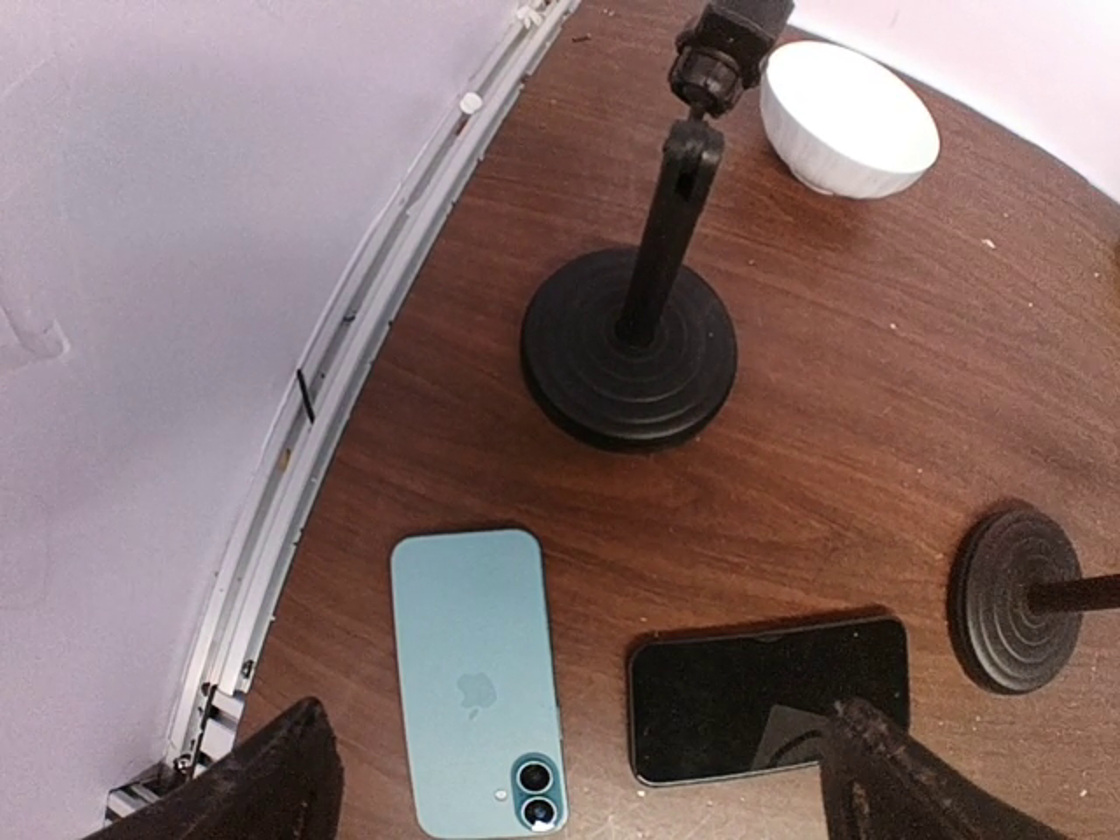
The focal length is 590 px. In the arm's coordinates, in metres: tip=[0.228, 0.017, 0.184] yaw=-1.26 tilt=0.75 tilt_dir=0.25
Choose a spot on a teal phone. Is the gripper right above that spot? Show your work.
Teal phone: pixel (480, 707)
Where the gripper would land: (561, 671)
Error right in the image ≈ -0.036 m
Error up in the image ≈ -0.018 m
Image right, in the arm's axes = (cos(yaw), sin(yaw)) = (cos(-1.26), sin(-1.26)) = (0.306, -0.952)
Image up, in the arm's axes = (-sin(yaw), cos(yaw)) = (0.952, 0.306)
Move = error right × image right + error up × image up = -0.036 × (0.306, -0.952) + (-0.018) × (0.952, 0.306) = (-0.028, 0.029) m
New position = tip + move = (0.228, 0.017) + (-0.028, 0.029) = (0.200, 0.046) m
Length of the move = √((-0.028)² + 0.029²) = 0.040 m
Lined up (within 0.02 m)? 0.040 ≥ 0.02, so no
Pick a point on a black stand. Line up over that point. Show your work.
Black stand: pixel (1021, 595)
Where the gripper would land: (561, 671)
Error right in the image ≈ 0.257 m
Error up in the image ≈ 0.019 m
Image right, in the arm's axes = (cos(yaw), sin(yaw)) = (cos(-1.26), sin(-1.26)) = (0.306, -0.952)
Image up, in the arm's axes = (-sin(yaw), cos(yaw)) = (0.952, 0.306)
Move = error right × image right + error up × image up = 0.257 × (0.306, -0.952) + 0.019 × (0.952, 0.306) = (0.097, -0.239) m
New position = tip + move = (0.228, 0.017) + (0.097, -0.239) = (0.325, -0.222) m
Length of the move = √(0.097² + (-0.239)²) = 0.258 m
Lined up before the move (within 0.02 m)? 0.258 ≥ 0.02, so no
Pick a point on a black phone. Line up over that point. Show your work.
Black phone: pixel (737, 704)
Where the gripper would land: (561, 671)
Error right in the image ≈ 0.082 m
Error up in the image ≈ -0.018 m
Image right, in the arm's axes = (cos(yaw), sin(yaw)) = (cos(-1.26), sin(-1.26)) = (0.306, -0.952)
Image up, in the arm's axes = (-sin(yaw), cos(yaw)) = (0.952, 0.306)
Move = error right × image right + error up × image up = 0.082 × (0.306, -0.952) + (-0.018) × (0.952, 0.306) = (0.008, -0.084) m
New position = tip + move = (0.228, 0.017) + (0.008, -0.084) = (0.236, -0.067) m
Length of the move = √(0.008² + (-0.084)²) = 0.084 m
Lined up before the move (within 0.02 m)? 0.084 ≥ 0.02, so no
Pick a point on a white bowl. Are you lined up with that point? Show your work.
White bowl: pixel (837, 140)
Where the gripper would land: (561, 671)
Error right in the image ≈ 0.149 m
Error up in the image ≈ 0.268 m
Image right, in the arm's axes = (cos(yaw), sin(yaw)) = (cos(-1.26), sin(-1.26)) = (0.306, -0.952)
Image up, in the arm's axes = (-sin(yaw), cos(yaw)) = (0.952, 0.306)
Move = error right × image right + error up × image up = 0.149 × (0.306, -0.952) + 0.268 × (0.952, 0.306) = (0.301, -0.060) m
New position = tip + move = (0.228, 0.017) + (0.301, -0.060) = (0.529, -0.043) m
Length of the move = √(0.301² + (-0.060)²) = 0.307 m
Lined up (within 0.02 m)? 0.307 ≥ 0.02, so no
